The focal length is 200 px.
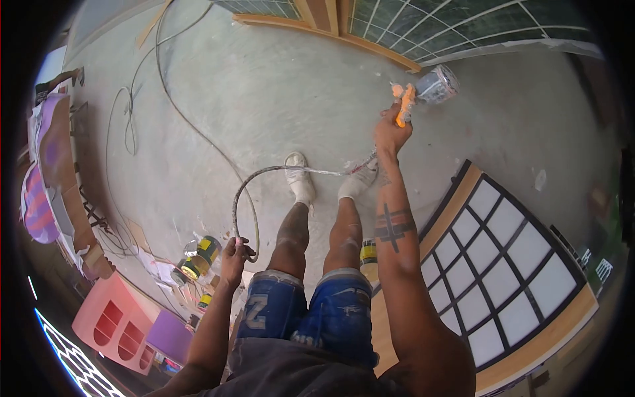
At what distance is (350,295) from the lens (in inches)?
18.47

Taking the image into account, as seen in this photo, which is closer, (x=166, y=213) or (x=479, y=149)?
(x=479, y=149)

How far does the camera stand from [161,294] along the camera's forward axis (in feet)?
5.828

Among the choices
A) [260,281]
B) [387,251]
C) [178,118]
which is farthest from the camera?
[178,118]

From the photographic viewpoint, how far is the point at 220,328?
347mm

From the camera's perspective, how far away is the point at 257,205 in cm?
110.8

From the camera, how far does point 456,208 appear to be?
81.6 centimetres

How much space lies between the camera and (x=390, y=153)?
422 millimetres

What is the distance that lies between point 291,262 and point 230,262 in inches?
7.02

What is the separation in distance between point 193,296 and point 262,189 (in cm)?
167.9

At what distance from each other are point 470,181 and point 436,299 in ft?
1.799

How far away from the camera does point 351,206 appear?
0.840 m

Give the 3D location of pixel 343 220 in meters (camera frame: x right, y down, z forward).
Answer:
(0.066, 0.092, 0.744)

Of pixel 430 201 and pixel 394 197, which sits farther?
pixel 430 201

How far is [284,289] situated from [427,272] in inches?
28.30

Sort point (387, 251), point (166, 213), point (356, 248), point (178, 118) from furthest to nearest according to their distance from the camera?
point (166, 213) > point (178, 118) > point (356, 248) > point (387, 251)

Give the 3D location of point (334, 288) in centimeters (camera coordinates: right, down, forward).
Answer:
(2.2, 24.2, 48.9)

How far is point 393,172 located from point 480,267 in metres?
0.568

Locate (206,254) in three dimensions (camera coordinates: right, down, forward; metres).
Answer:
(-0.777, 0.383, 1.123)

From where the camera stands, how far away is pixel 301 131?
0.882 m

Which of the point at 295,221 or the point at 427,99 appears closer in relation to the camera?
the point at 427,99

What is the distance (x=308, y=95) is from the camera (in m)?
0.800

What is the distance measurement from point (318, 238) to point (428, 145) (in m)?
0.792
